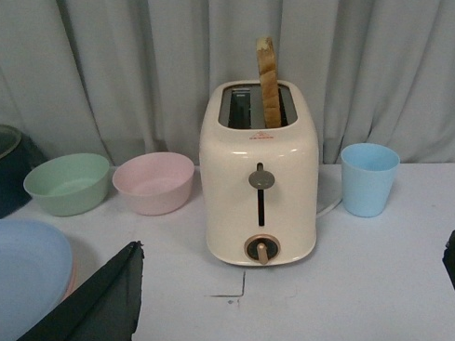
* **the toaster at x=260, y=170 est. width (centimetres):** 12.4
